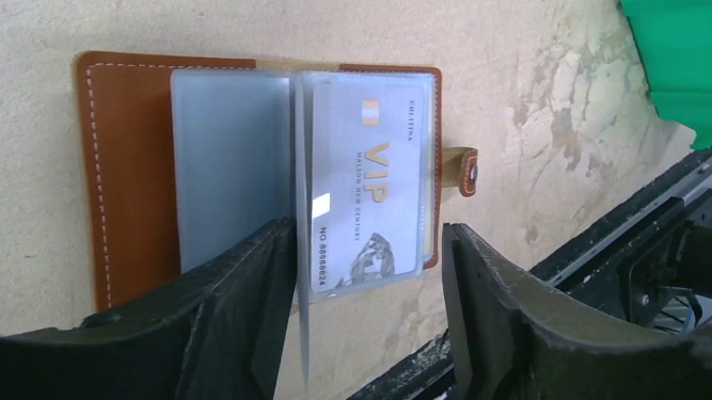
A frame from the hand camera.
### how far till the fingertips are even with the brown card holder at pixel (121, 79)
1.8 cm.

